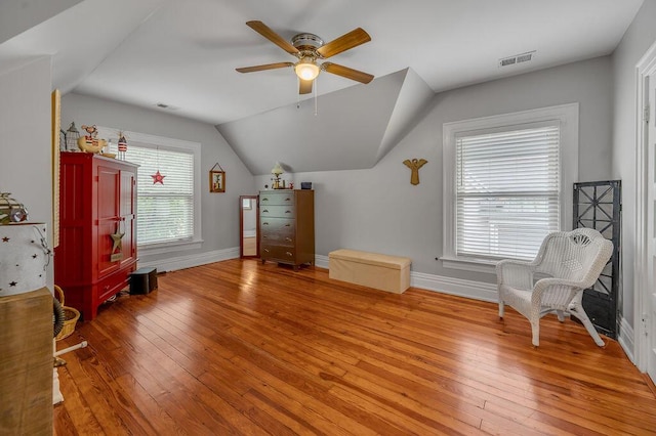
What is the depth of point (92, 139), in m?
2.853
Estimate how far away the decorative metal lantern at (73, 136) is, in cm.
320.3
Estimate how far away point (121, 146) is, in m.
3.674
